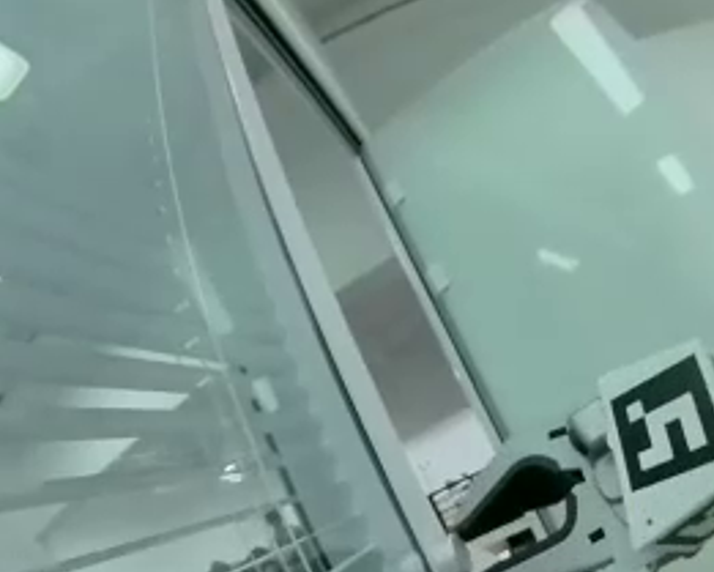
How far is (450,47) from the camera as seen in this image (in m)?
1.49

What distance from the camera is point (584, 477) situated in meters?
0.19

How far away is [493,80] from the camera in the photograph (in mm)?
1392

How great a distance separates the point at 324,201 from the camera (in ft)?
5.85

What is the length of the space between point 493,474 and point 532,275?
1070 mm

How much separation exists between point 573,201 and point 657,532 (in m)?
1.22

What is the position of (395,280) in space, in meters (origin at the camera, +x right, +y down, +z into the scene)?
(0.143, -0.024, 1.631)

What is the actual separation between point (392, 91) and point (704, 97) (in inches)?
41.27

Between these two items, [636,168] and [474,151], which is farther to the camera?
[474,151]

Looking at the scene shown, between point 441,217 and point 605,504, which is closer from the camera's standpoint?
point 605,504

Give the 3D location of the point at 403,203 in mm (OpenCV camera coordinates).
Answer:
(156, -293, 1523)

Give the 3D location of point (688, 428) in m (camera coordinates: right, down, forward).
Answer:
(0.136, 0.051, 0.129)

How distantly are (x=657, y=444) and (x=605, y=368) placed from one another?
1.05 metres

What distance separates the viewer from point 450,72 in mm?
1501

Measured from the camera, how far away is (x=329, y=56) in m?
1.51

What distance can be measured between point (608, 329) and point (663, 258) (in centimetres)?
25.8

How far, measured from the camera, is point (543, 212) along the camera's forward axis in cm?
121.4

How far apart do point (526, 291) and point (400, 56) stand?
3.279 ft

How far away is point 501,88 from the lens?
4.485 feet

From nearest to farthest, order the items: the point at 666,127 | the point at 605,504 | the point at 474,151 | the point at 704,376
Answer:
1. the point at 704,376
2. the point at 605,504
3. the point at 666,127
4. the point at 474,151

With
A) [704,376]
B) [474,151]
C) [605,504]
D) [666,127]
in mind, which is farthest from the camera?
[474,151]

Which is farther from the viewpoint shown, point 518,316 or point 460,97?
point 460,97

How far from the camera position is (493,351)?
1229 mm
